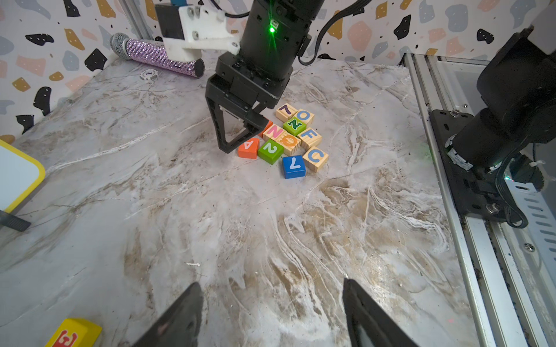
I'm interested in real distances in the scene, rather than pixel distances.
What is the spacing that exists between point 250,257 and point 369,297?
0.581 feet

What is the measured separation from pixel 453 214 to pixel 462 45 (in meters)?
0.440

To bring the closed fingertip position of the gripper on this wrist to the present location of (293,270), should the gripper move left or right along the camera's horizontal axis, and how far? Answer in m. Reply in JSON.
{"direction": "right", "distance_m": 0.022}

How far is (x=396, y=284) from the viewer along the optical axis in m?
0.219

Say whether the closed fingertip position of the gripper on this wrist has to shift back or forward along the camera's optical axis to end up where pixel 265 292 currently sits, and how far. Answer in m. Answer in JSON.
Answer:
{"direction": "forward", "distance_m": 0.122}

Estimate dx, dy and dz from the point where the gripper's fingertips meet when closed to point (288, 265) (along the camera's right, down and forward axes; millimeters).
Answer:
(17, 45, 136)

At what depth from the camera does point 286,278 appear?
0.734 feet

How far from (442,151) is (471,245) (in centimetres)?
14.0

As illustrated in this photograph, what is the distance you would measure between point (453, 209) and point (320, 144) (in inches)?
7.99

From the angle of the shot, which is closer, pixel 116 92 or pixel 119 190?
pixel 119 190

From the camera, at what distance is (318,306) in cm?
20.9

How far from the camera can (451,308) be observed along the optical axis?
8.14 inches

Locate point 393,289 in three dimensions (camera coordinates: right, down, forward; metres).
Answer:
(0.133, 0.114, 0.217)

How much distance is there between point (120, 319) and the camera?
20.4cm

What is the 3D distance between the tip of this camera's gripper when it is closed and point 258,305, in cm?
13.9

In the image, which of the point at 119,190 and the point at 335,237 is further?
the point at 119,190

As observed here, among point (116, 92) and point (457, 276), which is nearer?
point (457, 276)

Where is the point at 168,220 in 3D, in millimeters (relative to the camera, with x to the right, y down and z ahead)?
(-142, 51, 262)

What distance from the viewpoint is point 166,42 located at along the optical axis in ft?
0.684

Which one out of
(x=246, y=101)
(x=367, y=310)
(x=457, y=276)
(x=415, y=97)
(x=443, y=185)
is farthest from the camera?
(x=415, y=97)

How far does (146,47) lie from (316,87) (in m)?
0.392

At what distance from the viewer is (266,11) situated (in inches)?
6.61

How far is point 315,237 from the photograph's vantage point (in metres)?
0.248

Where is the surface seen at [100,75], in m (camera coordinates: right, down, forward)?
(-0.404, -0.228, 0.451)

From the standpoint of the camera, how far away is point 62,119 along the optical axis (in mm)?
372

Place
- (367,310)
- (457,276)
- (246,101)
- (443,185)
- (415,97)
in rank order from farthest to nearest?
(415,97) → (443,185) → (457,276) → (246,101) → (367,310)

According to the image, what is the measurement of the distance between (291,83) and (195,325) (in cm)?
43.4
